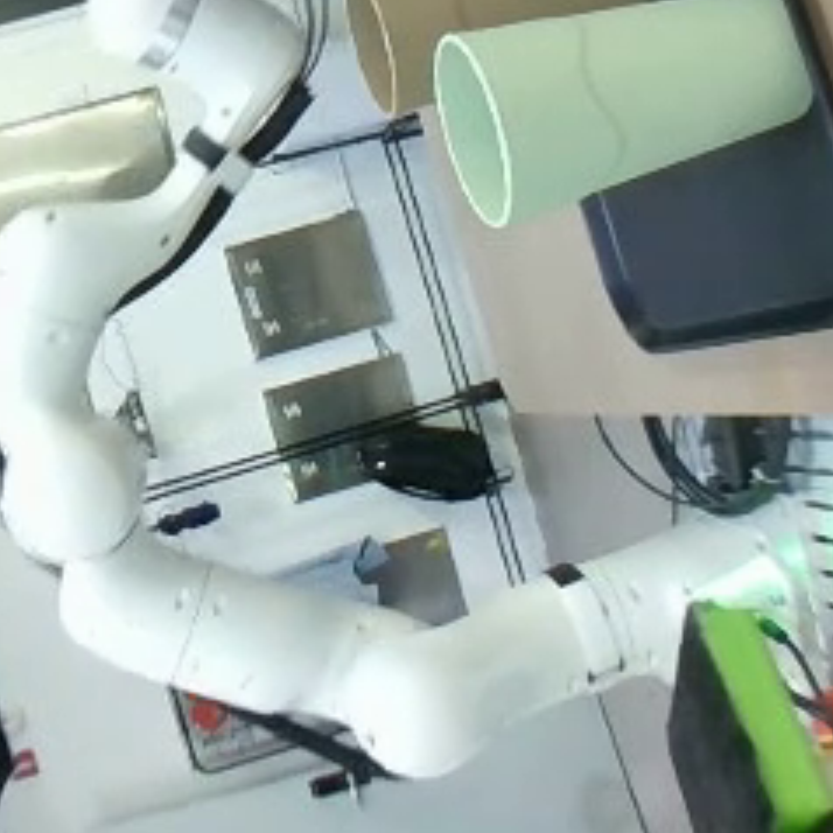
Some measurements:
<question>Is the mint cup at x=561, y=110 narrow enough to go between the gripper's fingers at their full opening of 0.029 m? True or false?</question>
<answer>false</answer>
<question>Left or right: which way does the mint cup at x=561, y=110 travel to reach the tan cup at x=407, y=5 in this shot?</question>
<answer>left</answer>
